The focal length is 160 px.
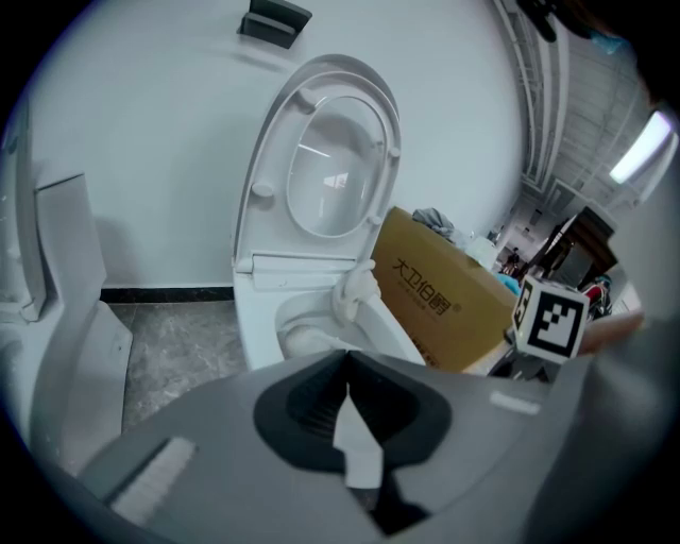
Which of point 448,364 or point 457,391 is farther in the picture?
point 448,364

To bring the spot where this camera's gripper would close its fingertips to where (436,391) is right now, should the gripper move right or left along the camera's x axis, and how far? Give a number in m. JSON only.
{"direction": "right", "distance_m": 0.030}

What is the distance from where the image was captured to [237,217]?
26.9 centimetres

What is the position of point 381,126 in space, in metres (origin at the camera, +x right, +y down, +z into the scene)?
(0.092, -0.349, 0.304)

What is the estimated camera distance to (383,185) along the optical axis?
41.0 centimetres

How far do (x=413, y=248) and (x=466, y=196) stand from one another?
1.058 meters

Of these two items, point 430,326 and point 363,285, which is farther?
point 430,326

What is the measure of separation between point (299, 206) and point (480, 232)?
2835 mm

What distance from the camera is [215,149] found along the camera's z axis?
0.334 m

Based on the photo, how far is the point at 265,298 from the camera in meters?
0.306

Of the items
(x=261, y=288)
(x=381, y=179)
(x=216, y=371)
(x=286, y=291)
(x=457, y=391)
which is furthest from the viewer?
(x=216, y=371)

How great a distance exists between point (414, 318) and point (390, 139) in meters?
0.722

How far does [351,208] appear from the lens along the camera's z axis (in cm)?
43.3

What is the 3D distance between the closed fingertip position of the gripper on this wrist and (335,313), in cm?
30.7

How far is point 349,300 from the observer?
0.380m

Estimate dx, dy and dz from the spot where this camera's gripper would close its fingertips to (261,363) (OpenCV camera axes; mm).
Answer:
(-130, 85, 96)

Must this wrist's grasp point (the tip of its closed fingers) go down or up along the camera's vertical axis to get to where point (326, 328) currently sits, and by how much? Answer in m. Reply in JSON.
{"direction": "down", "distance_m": 0.129}

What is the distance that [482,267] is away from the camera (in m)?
0.505

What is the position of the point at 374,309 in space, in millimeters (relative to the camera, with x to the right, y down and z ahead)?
(83, 103, 419)

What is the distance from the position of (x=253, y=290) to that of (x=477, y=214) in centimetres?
229.7

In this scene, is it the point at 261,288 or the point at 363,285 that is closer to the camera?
the point at 261,288

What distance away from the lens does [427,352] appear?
0.665 m

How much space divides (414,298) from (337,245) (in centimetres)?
50.0

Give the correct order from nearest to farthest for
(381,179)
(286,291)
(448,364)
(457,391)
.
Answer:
(457,391) → (286,291) → (381,179) → (448,364)

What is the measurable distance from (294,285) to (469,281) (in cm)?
62.9

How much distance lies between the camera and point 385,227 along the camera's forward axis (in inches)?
34.22

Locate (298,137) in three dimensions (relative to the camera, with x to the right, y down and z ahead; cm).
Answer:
(-8.3, -24.5, 23.8)
